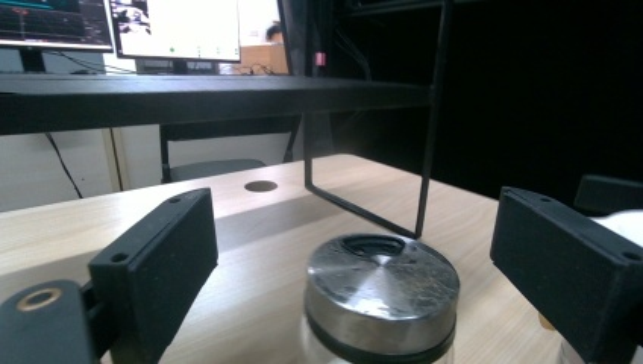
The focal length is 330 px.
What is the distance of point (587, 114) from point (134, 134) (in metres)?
1.587

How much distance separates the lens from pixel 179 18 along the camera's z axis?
1.654m

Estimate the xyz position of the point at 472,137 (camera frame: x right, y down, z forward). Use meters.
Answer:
(0.527, -0.159, 1.150)

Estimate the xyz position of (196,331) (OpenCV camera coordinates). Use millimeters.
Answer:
(-98, 116, 257)

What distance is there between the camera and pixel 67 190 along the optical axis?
50.85 inches

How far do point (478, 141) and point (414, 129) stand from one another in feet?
0.953

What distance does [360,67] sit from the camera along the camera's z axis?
1.459 m

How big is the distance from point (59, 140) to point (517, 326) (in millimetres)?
1524

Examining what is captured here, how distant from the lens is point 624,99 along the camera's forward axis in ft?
2.627

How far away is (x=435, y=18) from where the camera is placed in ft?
3.740

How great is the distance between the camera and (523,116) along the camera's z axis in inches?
39.12

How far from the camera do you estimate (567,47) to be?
2.867 ft

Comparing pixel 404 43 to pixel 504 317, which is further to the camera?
pixel 404 43

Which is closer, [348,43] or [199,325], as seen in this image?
[199,325]

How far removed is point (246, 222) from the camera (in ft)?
1.462

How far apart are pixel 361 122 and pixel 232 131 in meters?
0.750
